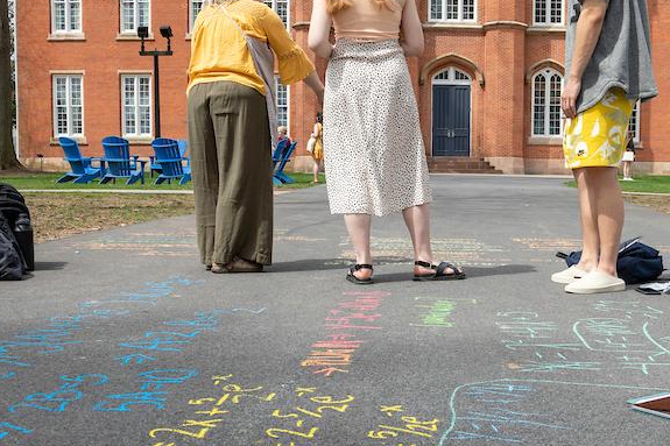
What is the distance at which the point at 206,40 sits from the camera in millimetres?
7098

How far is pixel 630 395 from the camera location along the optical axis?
354cm

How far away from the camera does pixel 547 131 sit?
41.4 metres

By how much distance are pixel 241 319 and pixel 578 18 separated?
2843mm

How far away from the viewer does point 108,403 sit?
138 inches

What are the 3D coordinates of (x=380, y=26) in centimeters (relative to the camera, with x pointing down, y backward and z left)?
(-123, -649, -29)

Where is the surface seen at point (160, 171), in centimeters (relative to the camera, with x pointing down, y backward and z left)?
(-126, -2666, 433)

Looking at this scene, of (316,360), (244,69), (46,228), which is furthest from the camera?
(46,228)

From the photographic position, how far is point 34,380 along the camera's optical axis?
3.87 m

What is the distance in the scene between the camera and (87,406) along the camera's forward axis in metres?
3.46

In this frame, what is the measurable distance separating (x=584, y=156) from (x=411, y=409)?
3.28 m

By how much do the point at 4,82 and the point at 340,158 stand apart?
23.8 meters

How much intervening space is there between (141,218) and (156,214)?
70 cm

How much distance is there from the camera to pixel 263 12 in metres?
7.04

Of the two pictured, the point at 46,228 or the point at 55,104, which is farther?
the point at 55,104

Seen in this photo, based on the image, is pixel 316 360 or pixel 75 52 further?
pixel 75 52

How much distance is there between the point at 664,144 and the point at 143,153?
21369mm

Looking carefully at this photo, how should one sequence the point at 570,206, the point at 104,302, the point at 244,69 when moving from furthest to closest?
the point at 570,206, the point at 244,69, the point at 104,302

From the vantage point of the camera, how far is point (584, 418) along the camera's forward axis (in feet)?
10.6

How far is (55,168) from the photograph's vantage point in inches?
1739

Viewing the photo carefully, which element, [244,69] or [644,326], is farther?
[244,69]

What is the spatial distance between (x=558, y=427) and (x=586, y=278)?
3.19 meters

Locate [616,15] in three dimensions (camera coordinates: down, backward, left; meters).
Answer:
(-1.29, -6.26, -1.74)
